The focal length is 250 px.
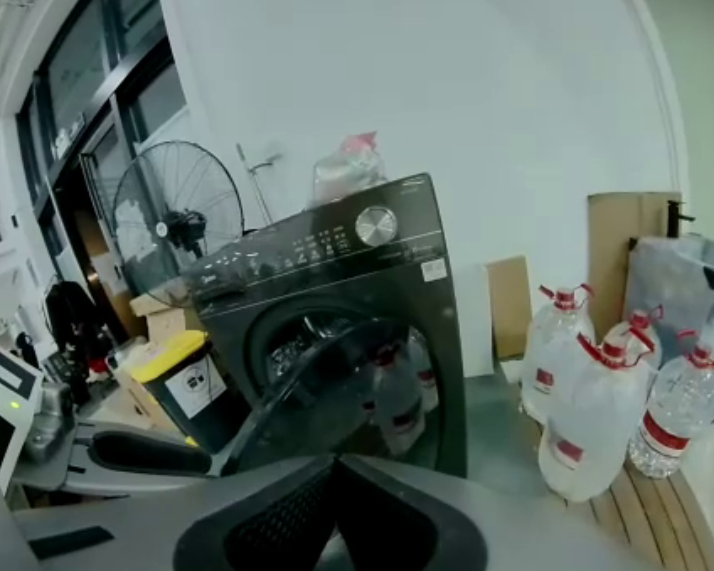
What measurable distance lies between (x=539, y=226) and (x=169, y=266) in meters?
2.498

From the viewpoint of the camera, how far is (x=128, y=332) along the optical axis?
229.4 centimetres

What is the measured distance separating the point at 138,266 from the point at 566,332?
3.009m

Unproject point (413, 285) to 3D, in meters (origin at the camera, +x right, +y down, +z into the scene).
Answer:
(0.100, -0.001, 0.449)

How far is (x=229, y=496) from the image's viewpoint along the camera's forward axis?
0.187 ft

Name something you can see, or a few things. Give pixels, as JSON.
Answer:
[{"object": "bottles", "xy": [591, 400]}]

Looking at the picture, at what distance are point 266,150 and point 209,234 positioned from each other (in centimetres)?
55.0

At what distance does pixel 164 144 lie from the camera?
1482mm

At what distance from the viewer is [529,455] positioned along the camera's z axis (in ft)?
2.227

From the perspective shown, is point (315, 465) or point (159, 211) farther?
point (159, 211)

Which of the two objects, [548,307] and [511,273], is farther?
[511,273]

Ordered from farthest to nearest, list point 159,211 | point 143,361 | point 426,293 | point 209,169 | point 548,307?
point 159,211, point 209,169, point 143,361, point 548,307, point 426,293

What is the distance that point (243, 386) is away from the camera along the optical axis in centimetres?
63.7

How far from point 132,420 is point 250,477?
7.710 feet

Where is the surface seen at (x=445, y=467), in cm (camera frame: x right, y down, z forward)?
(25.7, 49.6, 57.7)

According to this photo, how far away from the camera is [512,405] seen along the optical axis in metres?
0.919

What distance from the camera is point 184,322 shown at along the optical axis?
4.454 feet

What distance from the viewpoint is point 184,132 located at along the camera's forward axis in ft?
4.989
